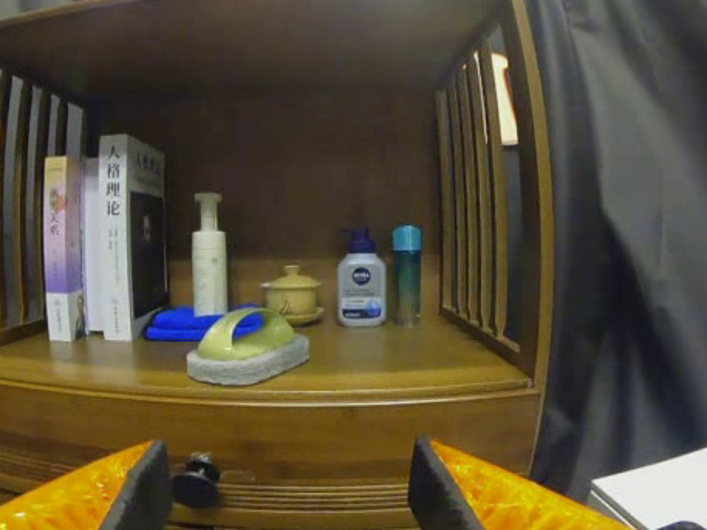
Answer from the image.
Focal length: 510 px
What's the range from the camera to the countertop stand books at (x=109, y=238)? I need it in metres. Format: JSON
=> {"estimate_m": 0.524}
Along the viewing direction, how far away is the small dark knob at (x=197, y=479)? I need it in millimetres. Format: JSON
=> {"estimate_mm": 341}
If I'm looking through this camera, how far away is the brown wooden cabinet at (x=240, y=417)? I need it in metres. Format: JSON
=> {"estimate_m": 0.368}
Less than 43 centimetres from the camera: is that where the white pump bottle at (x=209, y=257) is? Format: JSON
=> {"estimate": false}
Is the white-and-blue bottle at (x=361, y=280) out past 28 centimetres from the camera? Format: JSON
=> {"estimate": true}
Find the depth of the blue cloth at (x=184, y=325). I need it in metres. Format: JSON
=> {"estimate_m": 0.554}
